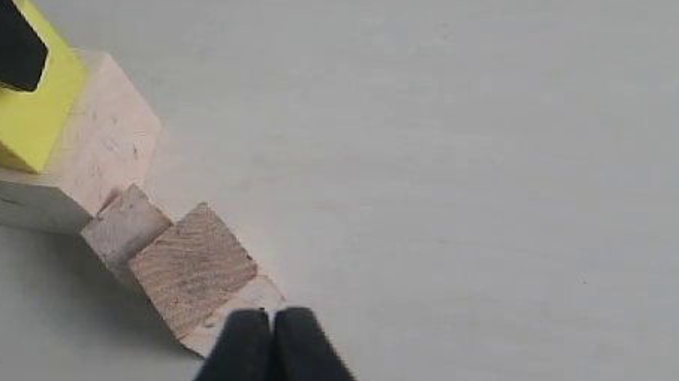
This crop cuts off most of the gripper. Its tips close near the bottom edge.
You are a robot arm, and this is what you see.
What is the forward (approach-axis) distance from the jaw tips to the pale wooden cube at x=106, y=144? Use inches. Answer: ~10.4 in
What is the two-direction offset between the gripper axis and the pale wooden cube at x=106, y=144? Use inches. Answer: Left 3.2 in / down 2.1 in
